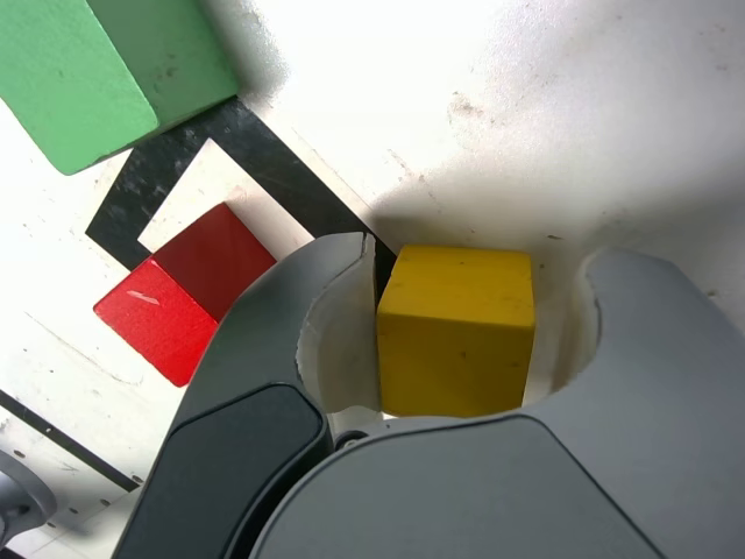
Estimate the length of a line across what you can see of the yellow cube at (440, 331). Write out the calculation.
Actual size ≈ 3.8 cm
Opposite edges: (377, 330), (533, 333)
Size in pixels = √((533 − 377)² + (333 − 330)²) = 156 px
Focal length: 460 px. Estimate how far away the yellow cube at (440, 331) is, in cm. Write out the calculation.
Distance from the camera = focal length × actual size / size in pixels = 460 × 3.8 / 156 = 11.2 cm
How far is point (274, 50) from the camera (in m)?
0.13
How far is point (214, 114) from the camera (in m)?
0.14
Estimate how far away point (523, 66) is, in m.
0.12
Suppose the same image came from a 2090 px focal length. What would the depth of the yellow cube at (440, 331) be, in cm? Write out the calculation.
Distance from the camera = focal length × actual size / size in pixels = 2090 × 3.8 / 156 = 50.9 cm
